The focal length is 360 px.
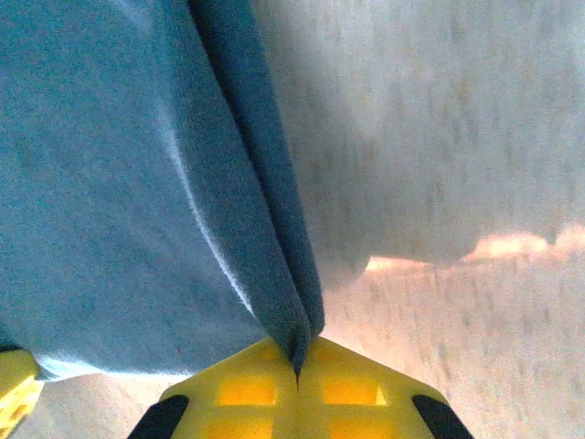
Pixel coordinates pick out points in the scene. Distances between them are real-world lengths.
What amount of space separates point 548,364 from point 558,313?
0.060ft

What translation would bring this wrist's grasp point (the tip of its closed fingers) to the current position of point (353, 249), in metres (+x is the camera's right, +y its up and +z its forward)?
(0.016, 0.027, 0.014)

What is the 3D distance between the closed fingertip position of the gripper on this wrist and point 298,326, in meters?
0.010

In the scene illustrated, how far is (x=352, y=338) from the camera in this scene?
0.125 meters

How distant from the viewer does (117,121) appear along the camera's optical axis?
4.50 inches

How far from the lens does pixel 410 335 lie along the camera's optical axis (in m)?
0.113

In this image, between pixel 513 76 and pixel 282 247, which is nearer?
pixel 513 76

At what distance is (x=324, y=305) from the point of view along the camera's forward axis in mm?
122

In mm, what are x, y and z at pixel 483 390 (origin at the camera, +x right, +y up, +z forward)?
(60, -53, 112)

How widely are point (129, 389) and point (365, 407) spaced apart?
22.1 cm

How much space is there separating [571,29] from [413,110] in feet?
0.099

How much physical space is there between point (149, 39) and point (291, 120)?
43 millimetres

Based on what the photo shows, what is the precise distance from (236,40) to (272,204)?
42 millimetres

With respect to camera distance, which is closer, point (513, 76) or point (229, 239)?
point (513, 76)

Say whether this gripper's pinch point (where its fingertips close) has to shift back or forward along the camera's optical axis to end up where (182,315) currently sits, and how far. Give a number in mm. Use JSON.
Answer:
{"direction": "forward", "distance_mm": 55}

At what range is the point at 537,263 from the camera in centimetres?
8.7

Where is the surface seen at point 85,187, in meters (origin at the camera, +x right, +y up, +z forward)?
(-0.078, 0.013, 0.134)

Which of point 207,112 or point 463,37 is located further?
point 207,112

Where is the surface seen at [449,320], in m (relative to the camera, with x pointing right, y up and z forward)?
(0.046, -0.029, 0.105)

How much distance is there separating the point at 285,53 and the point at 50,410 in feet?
1.315

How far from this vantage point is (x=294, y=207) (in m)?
0.101

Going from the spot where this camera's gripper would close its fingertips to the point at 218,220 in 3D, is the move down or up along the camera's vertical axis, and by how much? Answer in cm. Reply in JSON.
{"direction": "up", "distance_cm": 3.5}

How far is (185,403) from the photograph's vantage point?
6.1 centimetres

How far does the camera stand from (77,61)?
107 mm

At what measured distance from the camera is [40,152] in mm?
132
